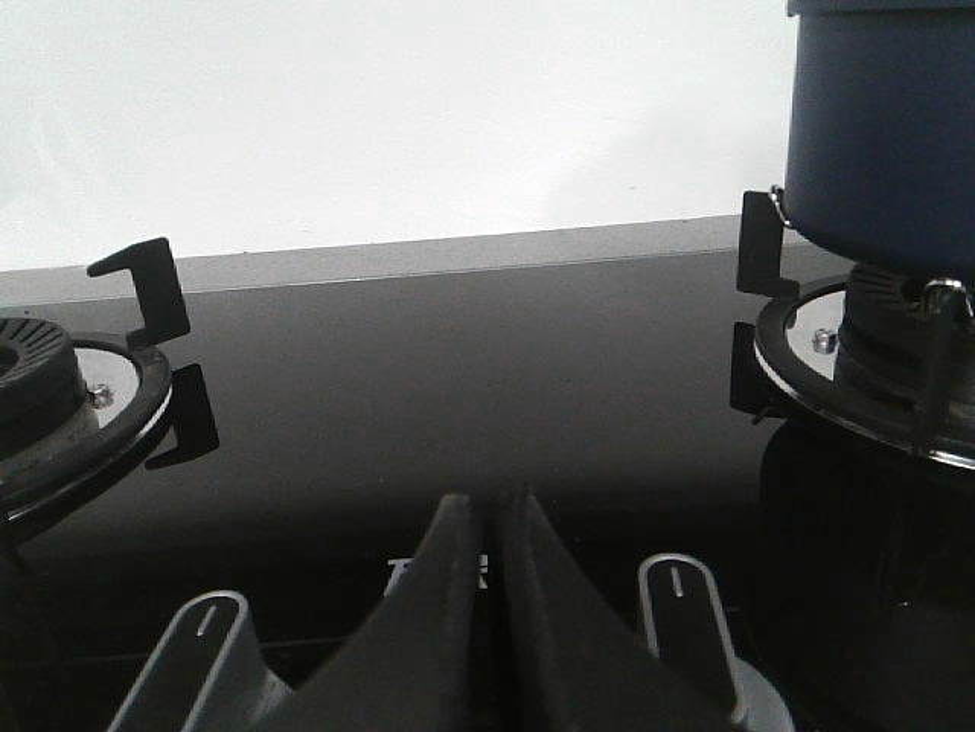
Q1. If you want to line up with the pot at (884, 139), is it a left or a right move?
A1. right

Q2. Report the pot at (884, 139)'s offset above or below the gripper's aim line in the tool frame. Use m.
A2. 0.046 metres up

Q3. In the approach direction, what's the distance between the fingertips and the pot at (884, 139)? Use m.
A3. approx. 0.143 metres

